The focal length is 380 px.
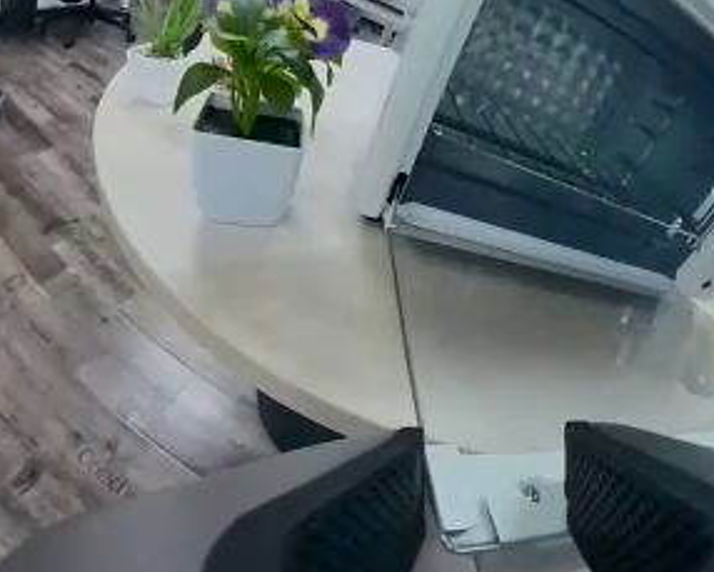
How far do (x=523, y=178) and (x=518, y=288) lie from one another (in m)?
0.092

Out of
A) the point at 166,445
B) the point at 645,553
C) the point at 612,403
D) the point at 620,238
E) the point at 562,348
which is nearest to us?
the point at 645,553

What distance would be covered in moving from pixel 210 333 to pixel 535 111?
0.815 feet

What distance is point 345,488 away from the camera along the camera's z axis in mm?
71

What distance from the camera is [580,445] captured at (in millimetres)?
79

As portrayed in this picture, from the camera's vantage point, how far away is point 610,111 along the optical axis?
22.1 cm

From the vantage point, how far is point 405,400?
201mm

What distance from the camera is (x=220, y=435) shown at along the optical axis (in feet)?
3.012

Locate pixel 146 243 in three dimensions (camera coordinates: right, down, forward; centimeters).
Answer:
(-13.1, -2.3, 23.5)

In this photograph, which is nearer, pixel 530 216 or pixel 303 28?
pixel 303 28

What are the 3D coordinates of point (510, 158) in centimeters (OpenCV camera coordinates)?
(10.9, -9.4, 25.0)

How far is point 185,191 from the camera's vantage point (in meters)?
0.279

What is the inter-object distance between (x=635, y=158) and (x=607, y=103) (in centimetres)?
6.4

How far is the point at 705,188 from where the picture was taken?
0.270m

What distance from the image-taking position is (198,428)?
91.7cm

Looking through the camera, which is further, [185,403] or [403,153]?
[185,403]

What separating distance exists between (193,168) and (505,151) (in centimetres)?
20.7

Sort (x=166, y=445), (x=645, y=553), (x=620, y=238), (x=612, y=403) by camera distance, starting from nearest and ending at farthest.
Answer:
(x=645, y=553), (x=612, y=403), (x=620, y=238), (x=166, y=445)

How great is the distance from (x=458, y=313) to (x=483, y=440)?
93 mm

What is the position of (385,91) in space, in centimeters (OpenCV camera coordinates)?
(3.2, -31.4, 57.3)

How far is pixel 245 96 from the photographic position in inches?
8.91

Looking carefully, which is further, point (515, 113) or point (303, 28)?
point (515, 113)

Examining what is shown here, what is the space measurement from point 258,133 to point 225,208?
52mm
